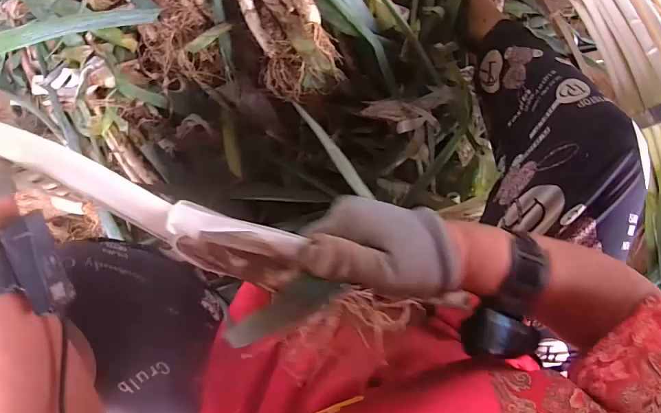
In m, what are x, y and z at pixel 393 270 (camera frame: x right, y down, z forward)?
(0.040, 0.039, 0.261)

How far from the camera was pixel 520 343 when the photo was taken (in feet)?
0.942

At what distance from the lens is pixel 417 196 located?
622mm

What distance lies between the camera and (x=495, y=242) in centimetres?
28.8

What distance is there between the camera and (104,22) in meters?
0.465

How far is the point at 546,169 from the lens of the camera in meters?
0.428

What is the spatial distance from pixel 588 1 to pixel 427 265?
1.978ft

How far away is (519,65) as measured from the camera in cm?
54.9

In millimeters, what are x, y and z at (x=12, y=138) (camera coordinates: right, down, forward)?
(-209, -53, 224)

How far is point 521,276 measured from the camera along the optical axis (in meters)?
0.283

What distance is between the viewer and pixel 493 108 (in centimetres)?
60.7

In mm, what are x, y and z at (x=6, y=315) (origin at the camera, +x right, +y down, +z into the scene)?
(-218, 72, 219)

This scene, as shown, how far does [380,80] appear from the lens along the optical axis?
2.151 feet
